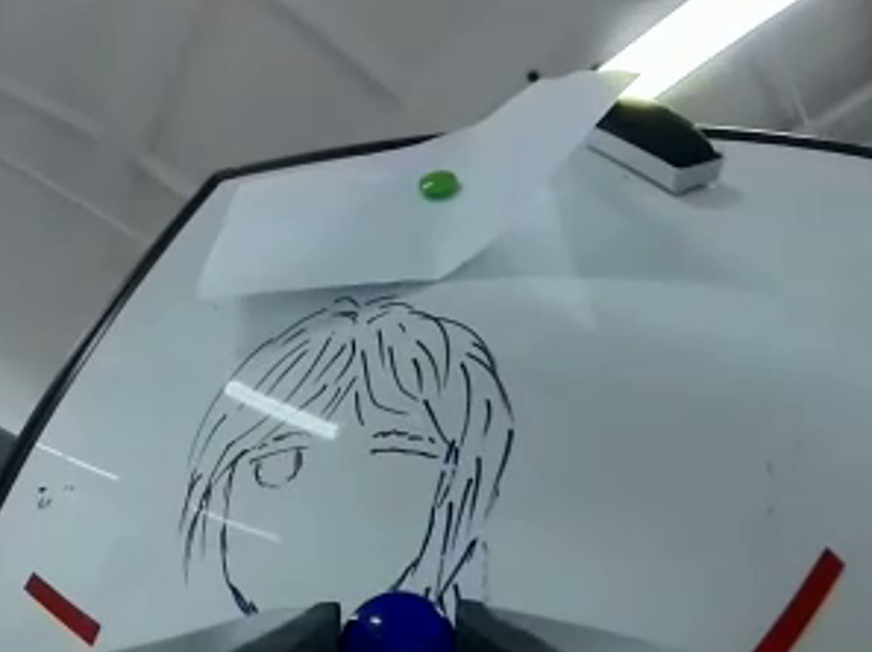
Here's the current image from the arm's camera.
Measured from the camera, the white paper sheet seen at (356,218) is 0.306 m away.
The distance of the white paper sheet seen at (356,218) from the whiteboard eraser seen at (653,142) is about 0.224 m.
